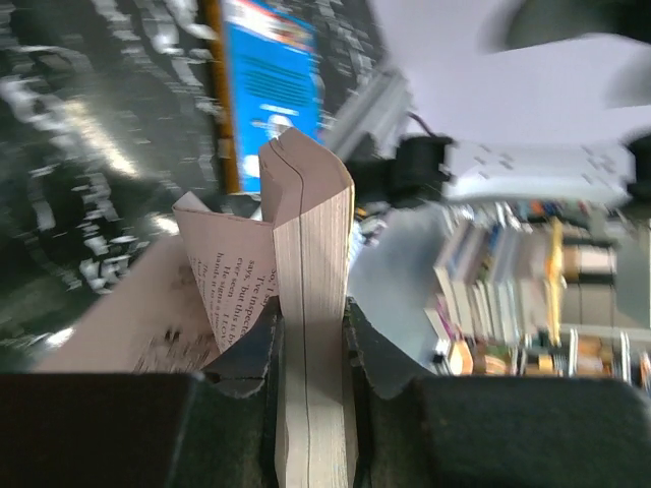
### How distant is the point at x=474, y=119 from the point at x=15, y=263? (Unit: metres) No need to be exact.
0.75 metres

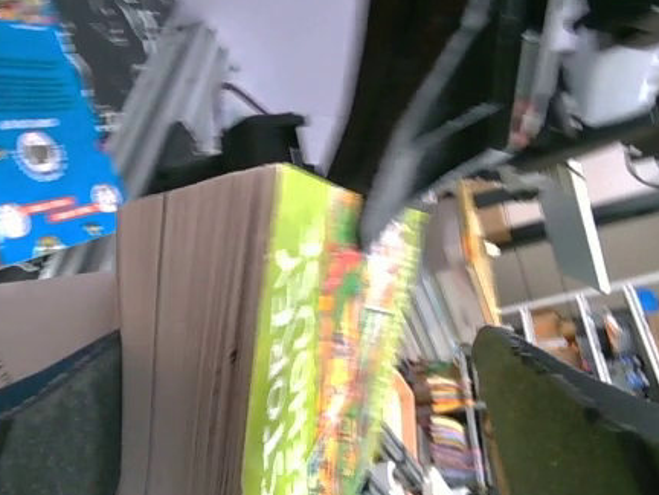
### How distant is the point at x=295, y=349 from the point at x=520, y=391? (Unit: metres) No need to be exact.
0.05 metres

